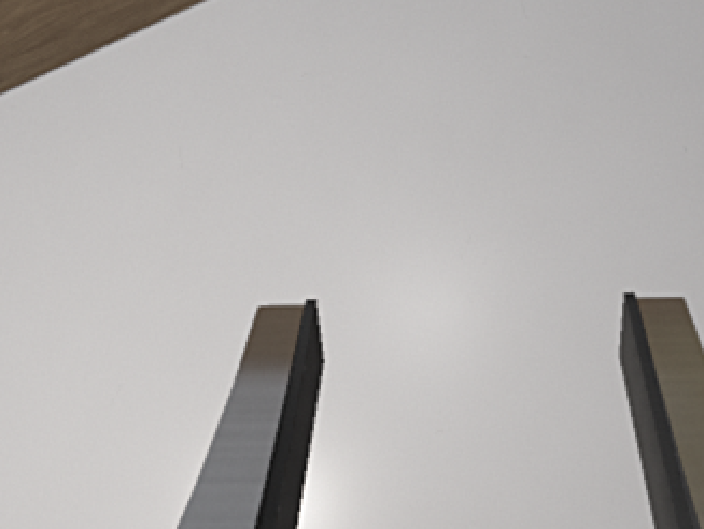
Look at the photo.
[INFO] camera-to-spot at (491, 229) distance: 19 inches
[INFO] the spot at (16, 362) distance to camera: 21 inches
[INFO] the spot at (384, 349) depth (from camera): 19 inches
